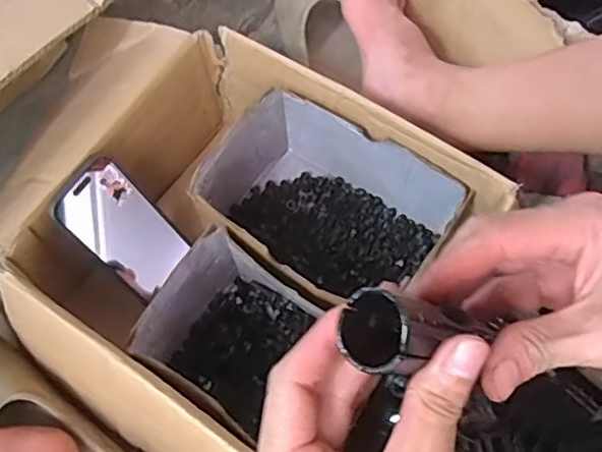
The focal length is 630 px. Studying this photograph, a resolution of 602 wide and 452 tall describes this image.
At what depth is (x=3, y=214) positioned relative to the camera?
523 mm

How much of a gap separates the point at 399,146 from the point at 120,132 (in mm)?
245

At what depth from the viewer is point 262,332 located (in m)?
0.561

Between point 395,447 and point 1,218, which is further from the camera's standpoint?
point 1,218

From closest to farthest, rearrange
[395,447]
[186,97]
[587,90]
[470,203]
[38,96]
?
[395,447]
[587,90]
[470,203]
[186,97]
[38,96]

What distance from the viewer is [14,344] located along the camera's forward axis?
0.559 meters

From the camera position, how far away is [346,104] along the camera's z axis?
56.1cm

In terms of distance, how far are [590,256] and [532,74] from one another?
0.316 meters

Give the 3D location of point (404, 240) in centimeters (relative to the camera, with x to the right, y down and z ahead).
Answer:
(10.0, 1.4, 60.8)

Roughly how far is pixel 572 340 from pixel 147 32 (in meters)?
0.492

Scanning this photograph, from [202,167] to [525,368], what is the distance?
359mm

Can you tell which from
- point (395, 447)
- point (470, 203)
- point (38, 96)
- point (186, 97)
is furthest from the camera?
point (38, 96)

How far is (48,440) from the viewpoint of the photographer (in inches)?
18.85

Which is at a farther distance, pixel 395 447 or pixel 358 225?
pixel 358 225

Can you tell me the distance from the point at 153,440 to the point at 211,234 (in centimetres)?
17.1

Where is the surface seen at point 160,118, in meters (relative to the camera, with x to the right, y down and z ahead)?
(-0.132, -0.100, 0.587)

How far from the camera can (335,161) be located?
2.079 ft

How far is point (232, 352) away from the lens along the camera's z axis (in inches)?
21.91

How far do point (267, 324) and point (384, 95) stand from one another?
0.244 metres

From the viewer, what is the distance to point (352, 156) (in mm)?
600

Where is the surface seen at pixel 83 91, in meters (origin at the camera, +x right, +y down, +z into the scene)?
(-0.209, -0.130, 0.605)

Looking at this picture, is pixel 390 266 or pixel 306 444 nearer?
pixel 306 444

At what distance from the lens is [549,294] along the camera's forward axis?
31.1cm
